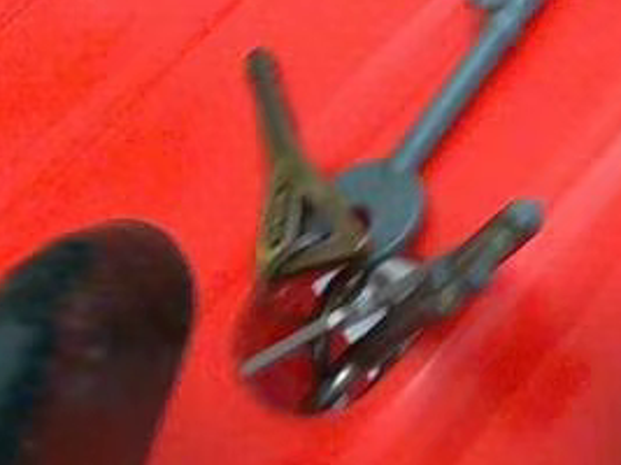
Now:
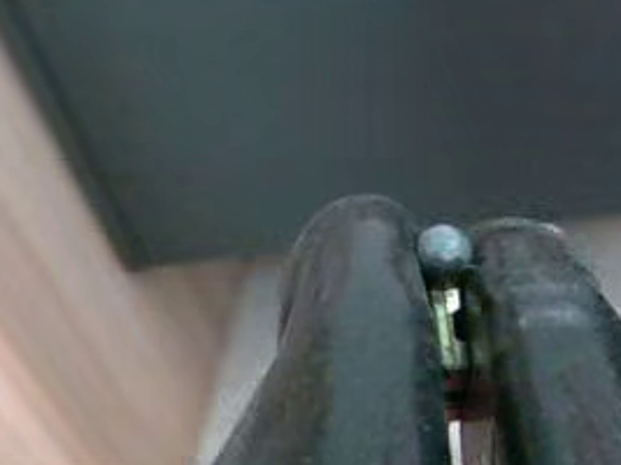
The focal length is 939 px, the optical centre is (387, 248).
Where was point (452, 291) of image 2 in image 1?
moved
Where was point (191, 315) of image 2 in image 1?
out of view
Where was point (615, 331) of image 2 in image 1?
on the gripper
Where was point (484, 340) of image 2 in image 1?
on the gripper
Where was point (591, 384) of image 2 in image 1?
on the gripper
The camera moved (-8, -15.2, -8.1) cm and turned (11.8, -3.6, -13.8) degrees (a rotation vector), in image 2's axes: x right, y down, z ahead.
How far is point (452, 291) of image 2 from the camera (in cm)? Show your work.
Same point in image 1: it moved, so can't triangulate
Estimated depth ~ 8.8 cm
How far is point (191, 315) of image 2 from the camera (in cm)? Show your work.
Same point in image 1: out of view, so can't triangulate
Estimated depth ~ 94.8 cm
